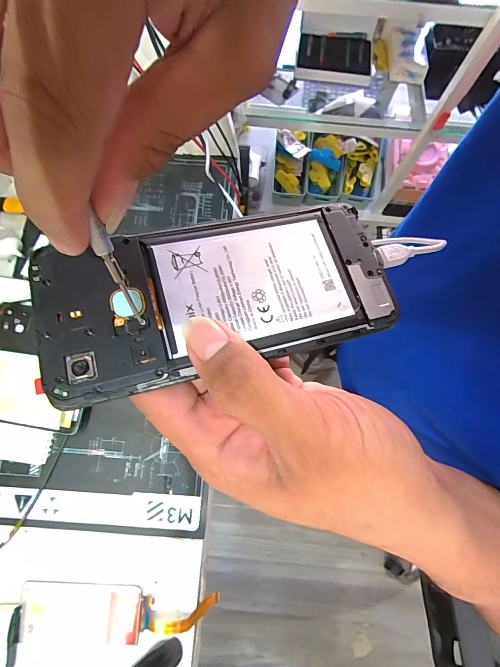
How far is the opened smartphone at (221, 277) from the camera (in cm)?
16.0
